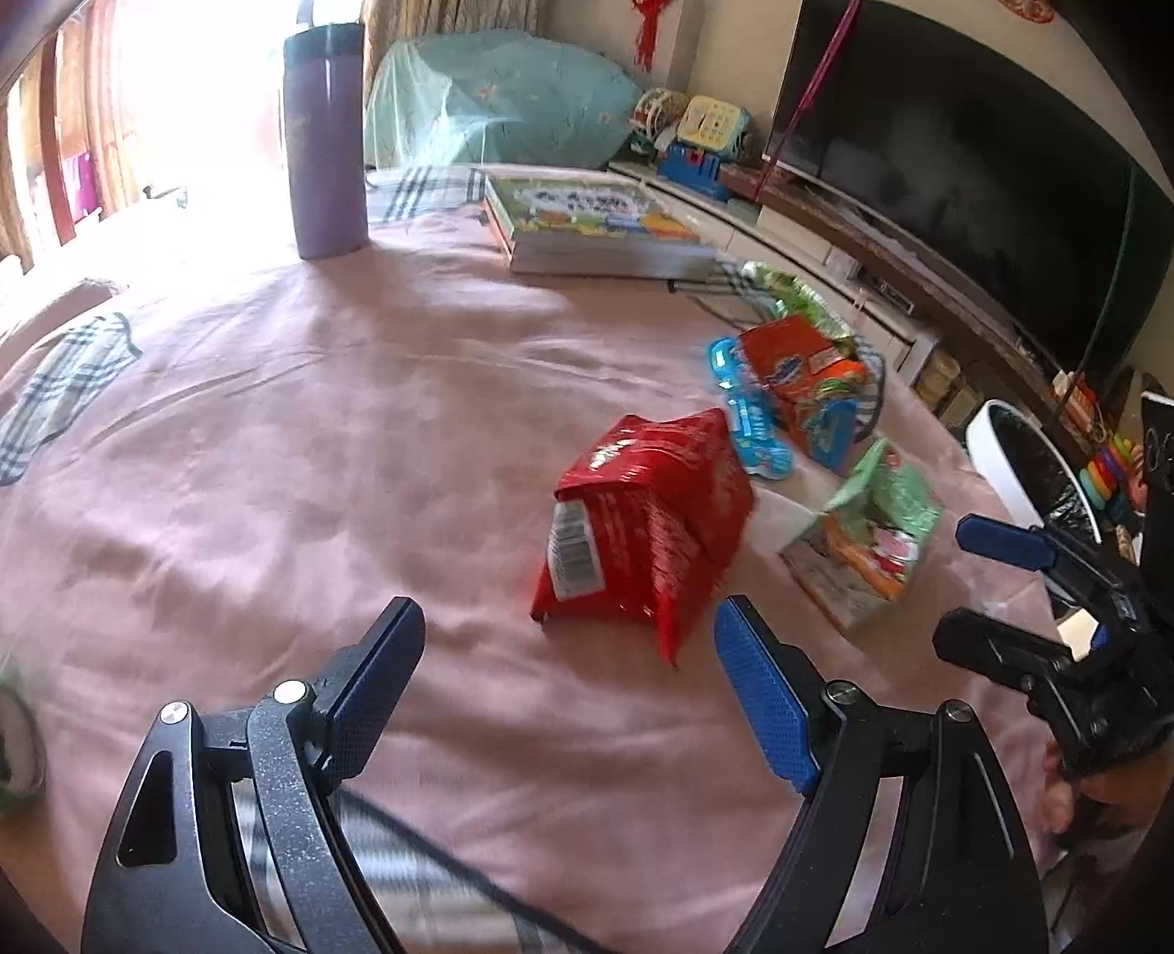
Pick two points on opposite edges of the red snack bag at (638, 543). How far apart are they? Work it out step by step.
Real span ~ 6.7 cm
Endpoints: (616, 616), (678, 420)
Span in pixels = sqrt((678 - 616)**2 + (616 - 420)**2) = 206 px
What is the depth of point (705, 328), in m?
0.276
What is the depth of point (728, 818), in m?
0.107
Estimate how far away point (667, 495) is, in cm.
12.5
